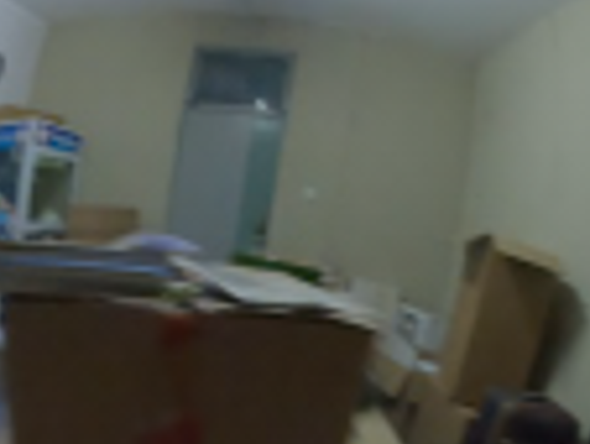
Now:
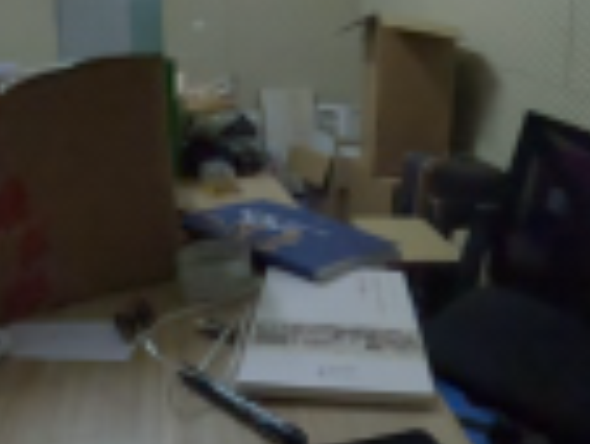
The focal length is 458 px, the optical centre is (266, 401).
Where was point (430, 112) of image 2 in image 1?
[517, 346]
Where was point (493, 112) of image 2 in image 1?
[575, 352]
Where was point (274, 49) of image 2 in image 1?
[373, 239]
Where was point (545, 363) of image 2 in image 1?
out of view
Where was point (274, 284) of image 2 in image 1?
out of view
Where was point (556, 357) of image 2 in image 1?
out of view
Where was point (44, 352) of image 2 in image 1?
out of view
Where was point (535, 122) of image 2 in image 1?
out of view
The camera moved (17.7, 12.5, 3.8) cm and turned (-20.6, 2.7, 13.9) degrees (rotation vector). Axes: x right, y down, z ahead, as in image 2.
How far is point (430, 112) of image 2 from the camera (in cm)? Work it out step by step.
Same point in image 1: (517, 346)
Lens distortion: too large to triangulate
Estimated depth ≈ 163.9 cm
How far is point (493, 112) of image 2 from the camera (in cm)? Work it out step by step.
Same point in image 1: (575, 352)
Lens distortion: too large to triangulate
Estimated depth ≈ 151.9 cm
